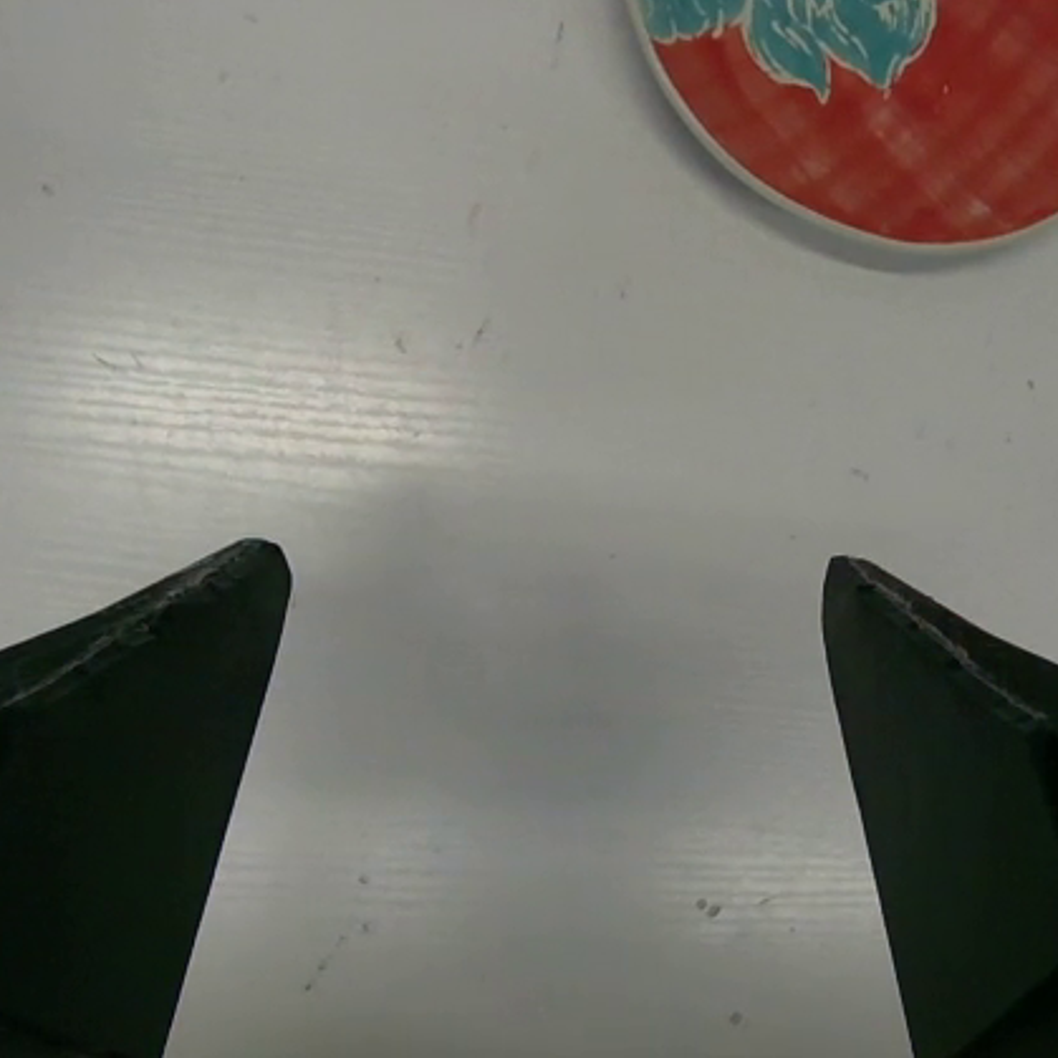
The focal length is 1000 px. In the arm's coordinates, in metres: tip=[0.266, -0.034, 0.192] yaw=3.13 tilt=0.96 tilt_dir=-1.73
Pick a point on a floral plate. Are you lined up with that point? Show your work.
Floral plate: at (922, 41)
Where the gripper would land if lowered vertically: (456, 547)
Offset right in the image ≈ 0.159 m
Offset up in the image ≈ 0.180 m
Image right, in the arm's axes = (cos(yaw), sin(yaw)) = (cos(3.13), sin(3.13)) = (-1.000, 0.012)
Image up, in the arm's axes = (-sin(yaw), cos(yaw)) = (-0.012, -1.000)
Move = offset right × image right + offset up × image up = 0.159 × (-1.000, 0.012) + 0.180 × (-0.012, -1.000) = (-0.161, -0.178) m
Goal = tip + move = (0.266, -0.034) + (-0.161, -0.178) = (0.105, -0.212) m
Distance to move = √((-0.161)² + (-0.178)²) = 0.240 m
Lined up (within 0.02 m)? 0.240 ≥ 0.02, so no
